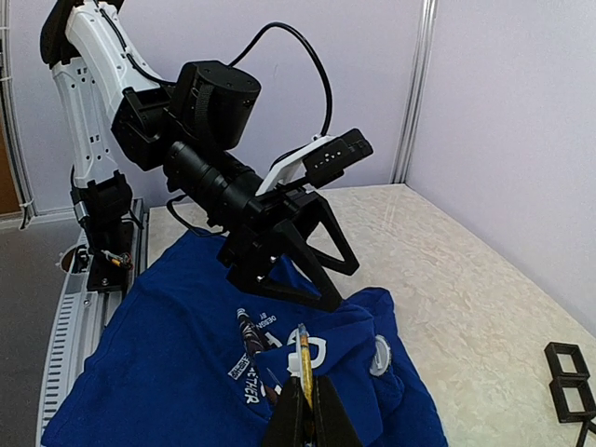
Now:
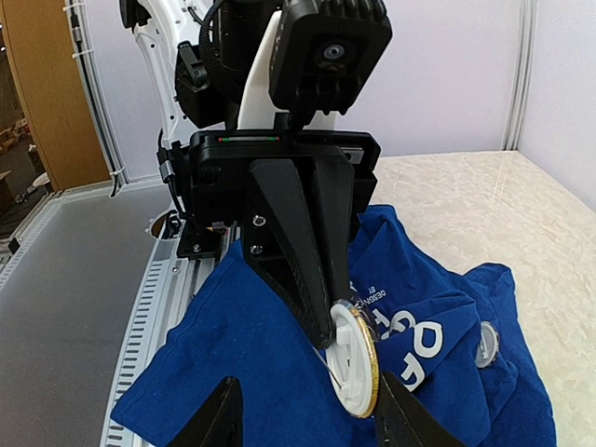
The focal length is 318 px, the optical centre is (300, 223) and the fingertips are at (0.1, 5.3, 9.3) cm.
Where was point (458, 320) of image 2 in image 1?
[346, 336]
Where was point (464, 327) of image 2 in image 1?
[352, 341]
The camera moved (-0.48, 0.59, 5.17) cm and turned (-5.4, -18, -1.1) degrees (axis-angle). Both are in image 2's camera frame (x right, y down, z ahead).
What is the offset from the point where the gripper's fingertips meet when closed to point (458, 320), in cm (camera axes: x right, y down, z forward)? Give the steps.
In image 1: (346, 336)
Lens distortion: too large to triangulate
Estimated depth ~ 21.9 cm
Right of the camera ~ 12.3 cm
Down from the camera ~ 7.6 cm
From the fingertips = (right, down, depth) - fingertips = (12.3, 7.6, 21.9) - (0.1, 5.3, 9.3) = (12.2, 2.3, 12.6) cm
Would the fingertips close on that exact spot? no
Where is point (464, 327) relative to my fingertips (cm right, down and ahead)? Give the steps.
In image 1: (352, 341)
Lens distortion: too large to triangulate
Estimated depth ~ 21.8 cm
Right of the camera ~ 12.9 cm
Down from the camera ~ 8.1 cm
From the fingertips = (right, down, depth) - fingertips = (12.9, 8.1, 21.8) - (0.1, 5.3, 9.3) = (12.8, 2.8, 12.5) cm
Would the fingertips close on that exact spot? no
